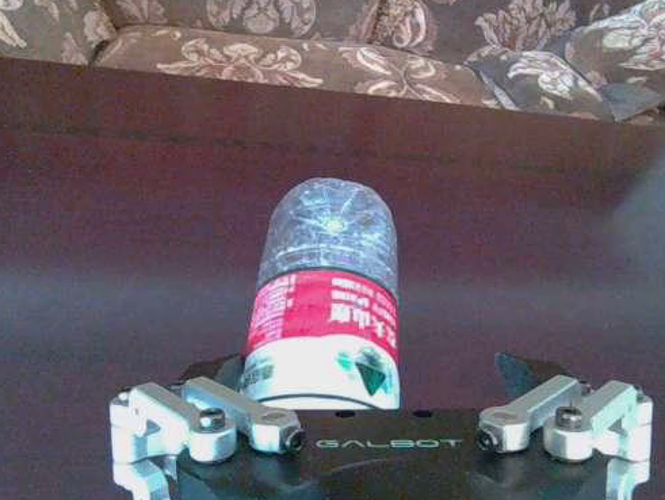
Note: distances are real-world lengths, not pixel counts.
Q1. How far is it from point (302, 138) over to point (216, 245)?
A1. 11.4cm

Q2. From this vantage point, how far off is point (248, 6)?
A2. 119.3cm

Q3. So which is further, point (467, 338) or point (398, 80)?
A3. point (398, 80)

Q4. Is point (600, 133) in excess of 20cm from the lens? Write 1 for yes and 0 for no.
A4. 1

Q5. What's the distance from my viewpoint to point (354, 163)?
A5. 36.1cm

